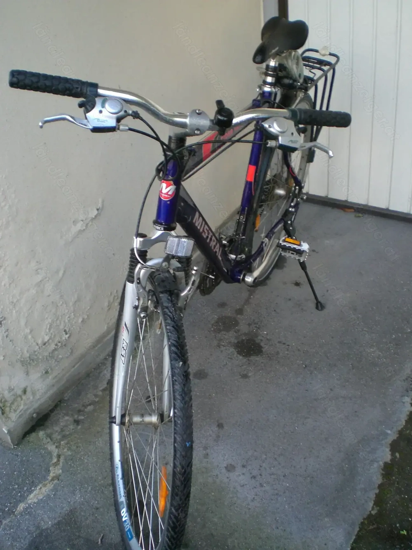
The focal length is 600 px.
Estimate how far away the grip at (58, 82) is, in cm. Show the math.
Endpoints: (8, 78), (97, 92)
True size ≈ 14.3 cm
Size in pixels = √((97 - 8)² + (92 - 78)²) = 90 px
Distance from the camera = focal length × true size / size in pixels = 600 × 14.3 / 90 = 95.3 cm
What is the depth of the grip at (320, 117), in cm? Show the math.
Endpoints: (290, 116), (351, 119)
True size ≈ 12.0 cm
Size in pixels = √((351 - 290)² + (119 - 116)²) = 61 px
Distance from the camera = focal length × true size / size in pixels = 600 × 12.0 / 61 = 118.0 cm
